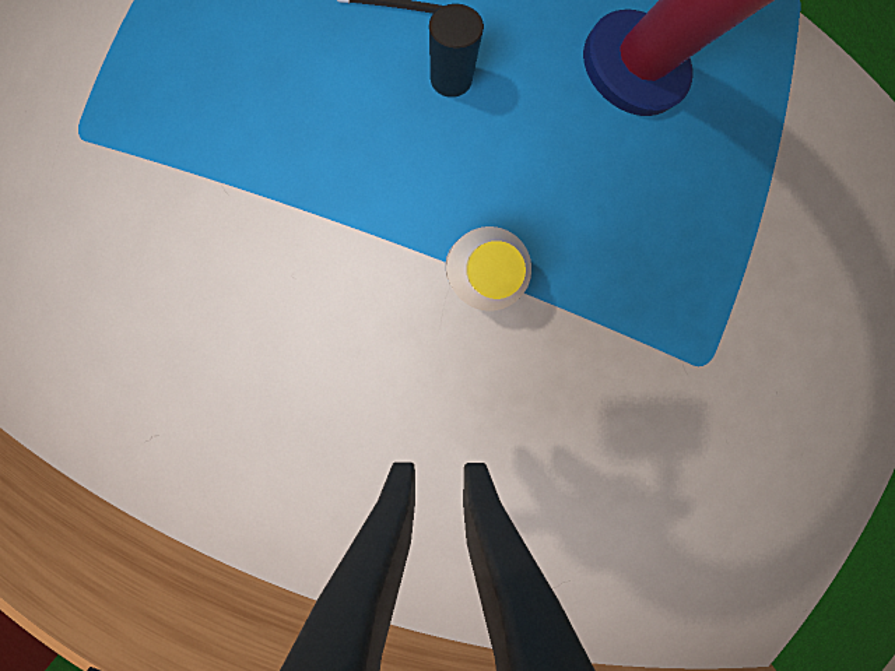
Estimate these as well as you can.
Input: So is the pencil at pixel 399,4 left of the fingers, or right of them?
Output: For the pencil at pixel 399,4, it's left.
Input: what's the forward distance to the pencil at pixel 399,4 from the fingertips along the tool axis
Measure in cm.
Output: 18 cm forward.
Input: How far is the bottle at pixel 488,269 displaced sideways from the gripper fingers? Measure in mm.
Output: Looks like 25 mm right.
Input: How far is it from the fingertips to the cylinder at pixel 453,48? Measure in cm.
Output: It measures 23 cm.
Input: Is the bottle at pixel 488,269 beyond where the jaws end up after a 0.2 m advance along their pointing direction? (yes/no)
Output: no
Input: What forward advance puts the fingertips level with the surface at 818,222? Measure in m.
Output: About 0.19 m, forward only.
